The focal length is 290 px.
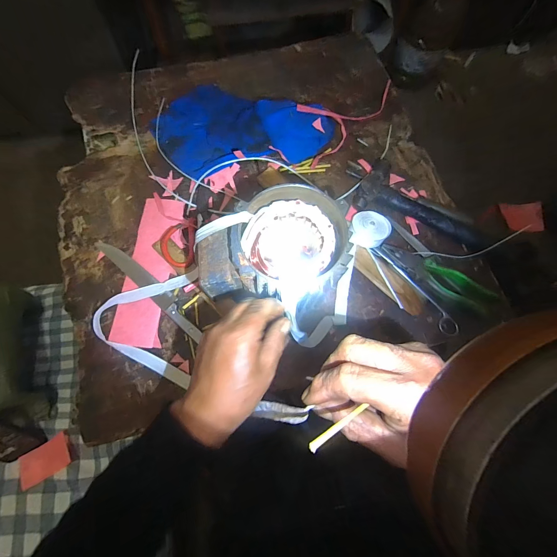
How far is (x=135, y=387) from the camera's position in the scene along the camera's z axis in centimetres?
44.5

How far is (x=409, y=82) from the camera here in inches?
59.40

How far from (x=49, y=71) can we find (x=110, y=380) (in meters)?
1.449

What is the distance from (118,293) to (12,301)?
0.272 m

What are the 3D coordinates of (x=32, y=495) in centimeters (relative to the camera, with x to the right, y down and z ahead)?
(-48.6, 42.9, 56.1)

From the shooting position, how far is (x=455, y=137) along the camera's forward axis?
4.942ft

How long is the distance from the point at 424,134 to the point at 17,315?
1962 millimetres

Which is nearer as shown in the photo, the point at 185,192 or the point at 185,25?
the point at 185,192

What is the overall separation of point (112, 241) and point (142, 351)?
0.687ft

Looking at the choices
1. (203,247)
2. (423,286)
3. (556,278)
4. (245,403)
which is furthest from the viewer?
(556,278)

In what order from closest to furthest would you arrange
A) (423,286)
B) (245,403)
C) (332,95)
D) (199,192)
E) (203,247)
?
(245,403), (203,247), (423,286), (199,192), (332,95)

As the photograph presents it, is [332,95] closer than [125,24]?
Yes

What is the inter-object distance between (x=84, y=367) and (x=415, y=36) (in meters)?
1.774

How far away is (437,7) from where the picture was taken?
1216mm

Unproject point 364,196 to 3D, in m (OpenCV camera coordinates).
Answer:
(0.160, -0.152, 0.533)

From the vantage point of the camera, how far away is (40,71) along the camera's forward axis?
3.813 ft

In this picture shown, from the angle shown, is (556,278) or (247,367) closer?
(247,367)

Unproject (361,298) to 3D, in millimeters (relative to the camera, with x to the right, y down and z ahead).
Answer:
(143, 36, 499)

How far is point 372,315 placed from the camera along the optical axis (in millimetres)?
491

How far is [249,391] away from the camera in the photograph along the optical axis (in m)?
0.268

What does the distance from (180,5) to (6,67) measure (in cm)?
71.9

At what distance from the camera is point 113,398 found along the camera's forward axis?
1.433ft

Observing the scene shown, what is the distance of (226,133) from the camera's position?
578 millimetres
